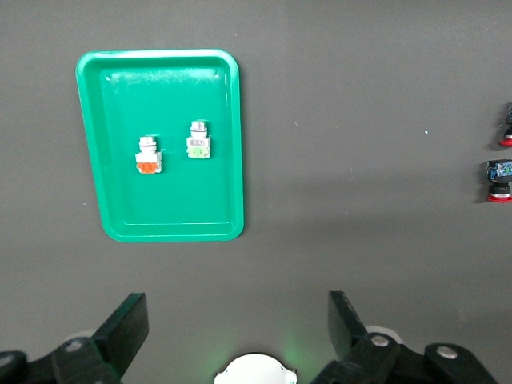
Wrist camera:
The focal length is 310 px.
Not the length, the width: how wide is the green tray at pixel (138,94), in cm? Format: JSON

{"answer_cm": 26.6}

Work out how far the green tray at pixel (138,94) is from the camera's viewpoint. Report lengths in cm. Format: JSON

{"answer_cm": 53.4}

